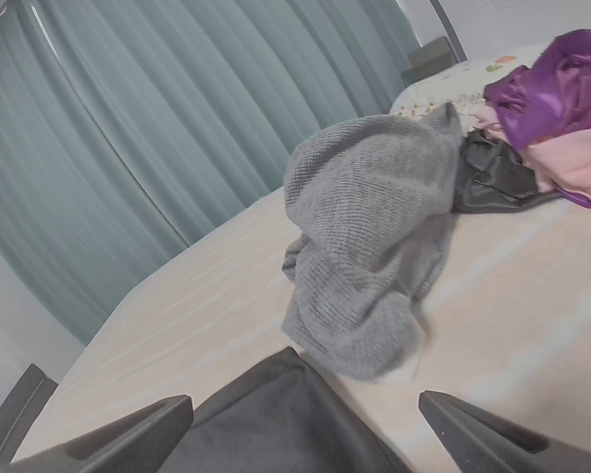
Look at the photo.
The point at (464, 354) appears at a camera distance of 0.111 metres.
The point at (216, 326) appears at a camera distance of 0.291 metres.
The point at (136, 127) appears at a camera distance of 1.198 metres.
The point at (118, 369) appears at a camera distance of 0.362 metres.
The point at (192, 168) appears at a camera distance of 1.303 metres.
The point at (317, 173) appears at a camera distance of 0.212 metres.
